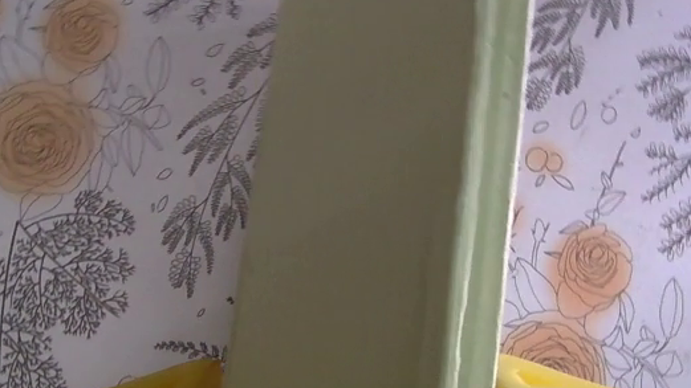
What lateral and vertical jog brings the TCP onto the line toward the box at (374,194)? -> 0.3 cm right and 4.4 cm up
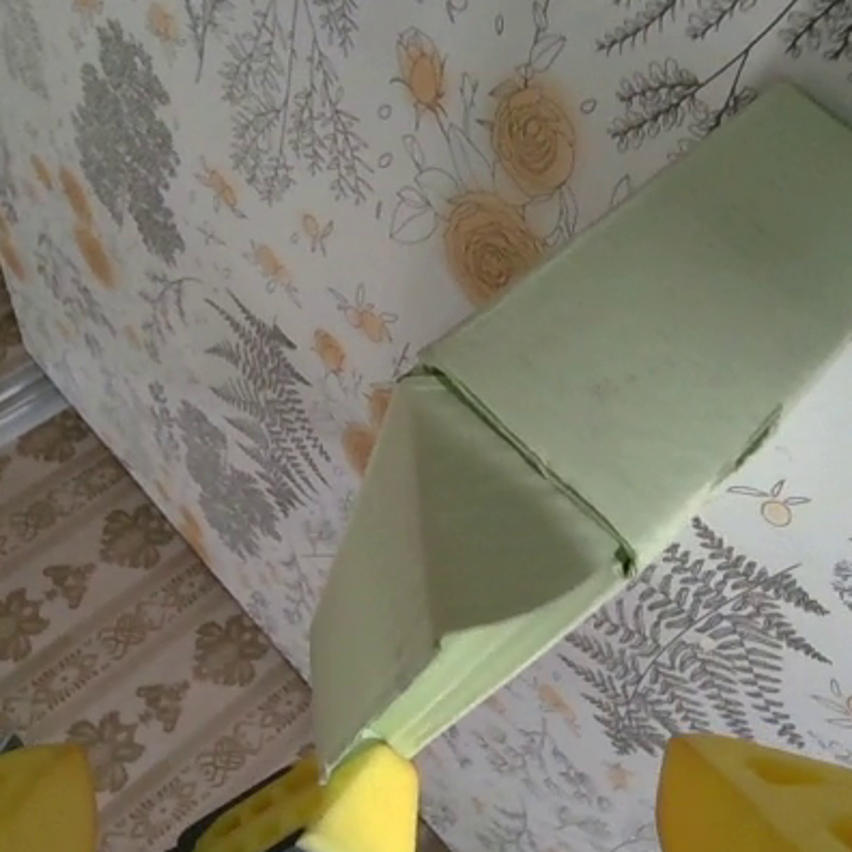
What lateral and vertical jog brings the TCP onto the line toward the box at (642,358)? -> 3.9 cm right and 3.4 cm up
